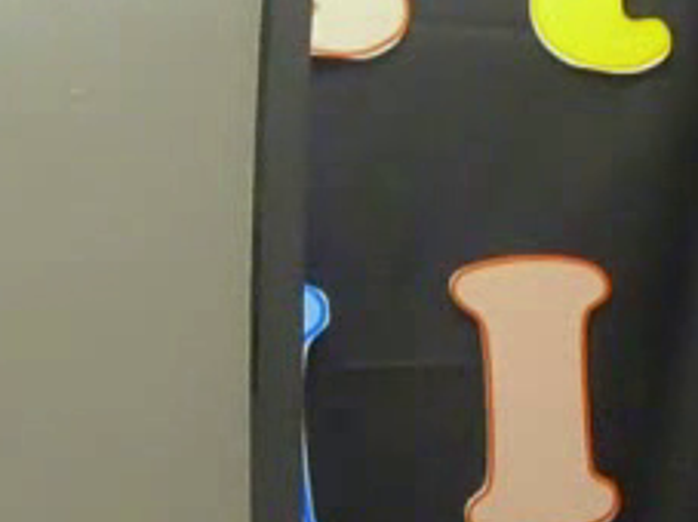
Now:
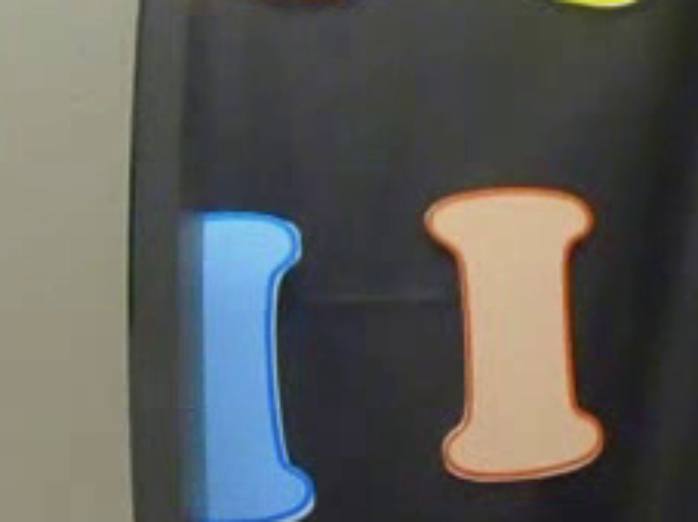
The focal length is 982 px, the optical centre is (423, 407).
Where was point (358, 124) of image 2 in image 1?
[379, 189]
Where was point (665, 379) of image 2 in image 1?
[678, 443]
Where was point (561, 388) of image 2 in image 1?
[578, 452]
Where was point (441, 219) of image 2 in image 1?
[463, 285]
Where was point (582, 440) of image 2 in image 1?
[599, 503]
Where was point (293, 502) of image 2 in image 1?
out of view
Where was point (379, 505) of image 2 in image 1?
out of view
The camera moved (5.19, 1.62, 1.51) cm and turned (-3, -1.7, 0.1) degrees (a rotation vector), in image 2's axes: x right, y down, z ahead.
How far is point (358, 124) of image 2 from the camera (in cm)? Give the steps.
Same point in image 1: (379, 189)
Lens distortion: too large to triangulate
Depth ≈ 93.5 cm
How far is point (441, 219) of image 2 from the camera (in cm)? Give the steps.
Same point in image 1: (463, 285)
Lens distortion: too large to triangulate
Depth ≈ 95.8 cm
